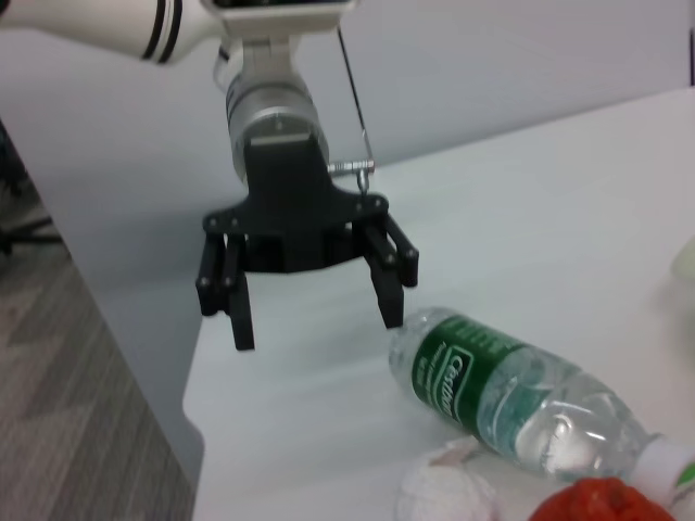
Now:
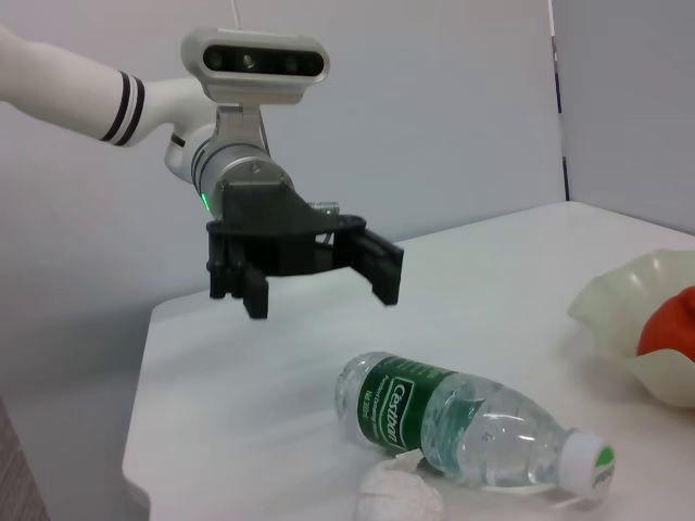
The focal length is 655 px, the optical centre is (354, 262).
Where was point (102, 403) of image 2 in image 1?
[185, 299]
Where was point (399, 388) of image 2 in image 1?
[456, 360]
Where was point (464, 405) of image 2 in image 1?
[527, 392]
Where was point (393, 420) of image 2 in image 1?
[448, 395]
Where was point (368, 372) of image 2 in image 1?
[427, 333]
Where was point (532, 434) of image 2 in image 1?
[605, 433]
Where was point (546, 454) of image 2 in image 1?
[619, 458]
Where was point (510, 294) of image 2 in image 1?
[607, 214]
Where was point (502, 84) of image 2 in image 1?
out of view
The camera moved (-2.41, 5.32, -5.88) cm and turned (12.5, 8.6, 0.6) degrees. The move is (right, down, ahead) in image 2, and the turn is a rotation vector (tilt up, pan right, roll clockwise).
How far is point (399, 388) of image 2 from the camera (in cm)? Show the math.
Same point in image 1: (456, 360)
Lens distortion: small
Without the rotation = (456, 360) rotated by (-12.5, -8.6, -0.6) degrees = (361, 511)
Disparity in y = 511 - 388 = 123 px
Pixels from centre = 511 - 262 = 249 px
Depth = (focal length × move down - pixels from centre × move ahead) / disparity = (655 × 5.32 - 249 × (-5.88)) / 123 = (3484.6 - (-1464.12)) / 123 = 4948.72 / 123 = 40.2 cm
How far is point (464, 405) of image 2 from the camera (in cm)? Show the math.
Same point in image 1: (527, 392)
Lens distortion: small
Without the rotation = (527, 392) rotated by (-12.5, -8.6, -0.6) degrees = (435, 542)
Disparity in y = 542 - 405 = 137 px
Pixels from centre = 542 - 262 = 280 px
Depth = (focal length × move down - pixels from centre × move ahead) / disparity = (655 × 5.32 - 280 × (-5.88)) / 137 = (3484.6 - (-1646.4)) / 137 = 5131 / 137 = 37.5 cm
